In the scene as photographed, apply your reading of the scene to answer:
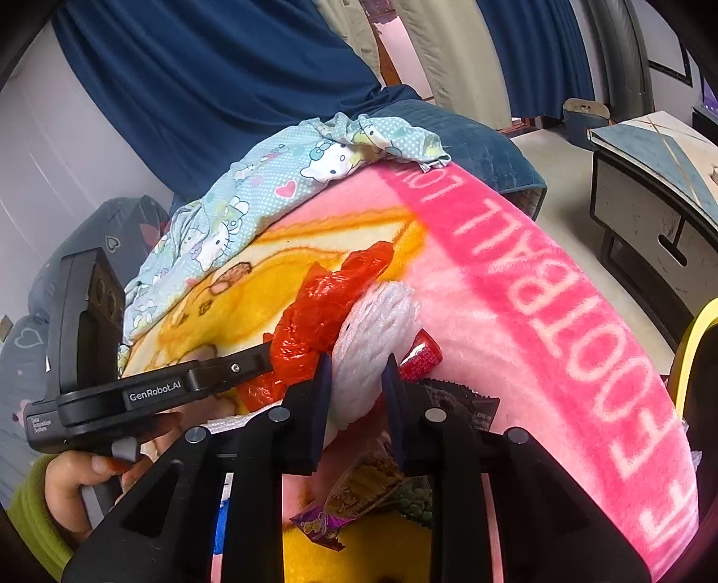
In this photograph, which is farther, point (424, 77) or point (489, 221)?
point (424, 77)

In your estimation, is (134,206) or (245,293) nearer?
(245,293)

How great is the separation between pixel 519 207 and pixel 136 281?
3.198 feet

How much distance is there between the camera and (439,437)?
0.07m

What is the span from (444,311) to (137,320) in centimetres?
50.4

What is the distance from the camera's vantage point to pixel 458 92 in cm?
106.1

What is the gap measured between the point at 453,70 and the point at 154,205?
5.807 feet

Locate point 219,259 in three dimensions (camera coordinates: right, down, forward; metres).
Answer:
(-0.206, -0.053, 0.377)

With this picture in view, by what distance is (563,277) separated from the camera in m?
0.15

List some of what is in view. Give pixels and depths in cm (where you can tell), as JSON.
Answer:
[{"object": "yellow-rimmed bin", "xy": [691, 354]}, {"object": "white foam net", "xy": [373, 337]}, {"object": "pink cartoon blanket", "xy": [539, 314], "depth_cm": 14.4}]

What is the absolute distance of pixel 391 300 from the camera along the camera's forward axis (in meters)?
0.11

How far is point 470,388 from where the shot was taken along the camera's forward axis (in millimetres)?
140

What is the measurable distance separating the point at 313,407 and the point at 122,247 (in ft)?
4.64

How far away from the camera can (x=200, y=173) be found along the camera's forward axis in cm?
101.3

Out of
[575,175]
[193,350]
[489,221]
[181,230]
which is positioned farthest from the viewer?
[575,175]

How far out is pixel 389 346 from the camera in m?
0.11

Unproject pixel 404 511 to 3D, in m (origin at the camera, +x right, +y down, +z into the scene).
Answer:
(0.023, 0.104, 0.101)

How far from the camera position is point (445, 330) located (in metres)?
0.17
